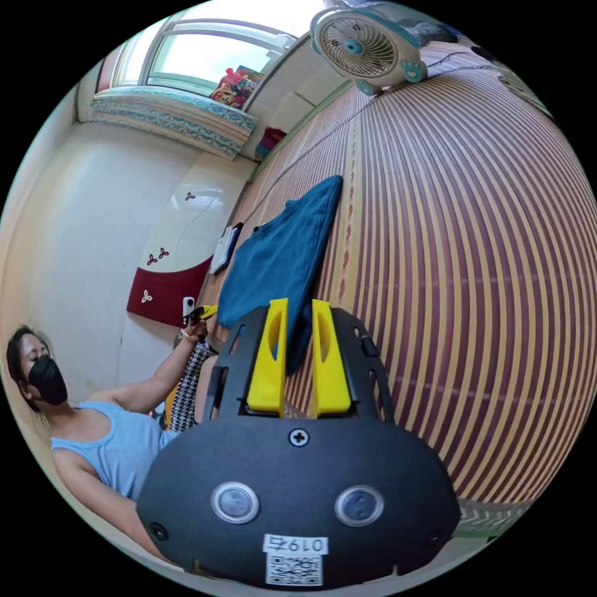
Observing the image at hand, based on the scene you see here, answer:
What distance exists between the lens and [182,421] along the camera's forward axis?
3.030 ft

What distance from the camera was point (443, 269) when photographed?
137 millimetres

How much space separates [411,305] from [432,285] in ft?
0.10

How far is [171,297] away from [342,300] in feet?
5.93

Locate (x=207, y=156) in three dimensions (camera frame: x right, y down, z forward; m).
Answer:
(-1.258, -1.957, 1.666)

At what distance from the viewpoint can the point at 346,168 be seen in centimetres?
33.8

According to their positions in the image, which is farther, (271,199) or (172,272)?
(172,272)

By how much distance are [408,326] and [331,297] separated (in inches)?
5.30

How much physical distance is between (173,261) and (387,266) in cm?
194.1

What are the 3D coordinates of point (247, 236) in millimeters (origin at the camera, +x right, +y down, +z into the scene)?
(-313, -390, 972)

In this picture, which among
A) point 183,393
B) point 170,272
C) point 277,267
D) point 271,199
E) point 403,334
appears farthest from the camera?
point 170,272

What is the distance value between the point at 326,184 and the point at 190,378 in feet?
4.37

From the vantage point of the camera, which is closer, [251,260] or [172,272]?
[251,260]

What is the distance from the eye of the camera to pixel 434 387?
117mm

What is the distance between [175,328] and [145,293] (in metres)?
0.48

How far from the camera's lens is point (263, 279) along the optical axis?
50.9 centimetres

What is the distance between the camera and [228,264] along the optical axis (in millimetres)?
1254

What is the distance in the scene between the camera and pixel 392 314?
0.575 feet

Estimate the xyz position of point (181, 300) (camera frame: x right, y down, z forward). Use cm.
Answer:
(-116.7, -0.9, 149.0)

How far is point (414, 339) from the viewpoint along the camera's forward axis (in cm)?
14.8

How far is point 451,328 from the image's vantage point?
0.394 feet

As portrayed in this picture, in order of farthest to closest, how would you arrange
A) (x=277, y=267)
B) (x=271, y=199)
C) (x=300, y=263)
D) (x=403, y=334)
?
(x=271, y=199) → (x=277, y=267) → (x=300, y=263) → (x=403, y=334)

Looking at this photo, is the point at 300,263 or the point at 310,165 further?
the point at 310,165
